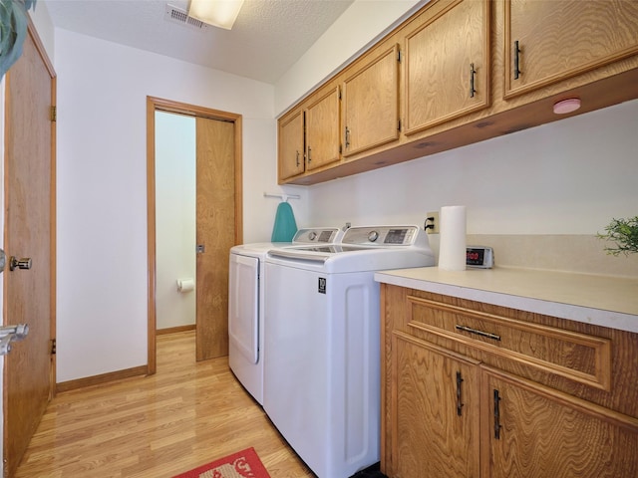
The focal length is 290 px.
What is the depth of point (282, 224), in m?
2.71
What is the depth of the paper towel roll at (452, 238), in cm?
128.5
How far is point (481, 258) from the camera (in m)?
1.40
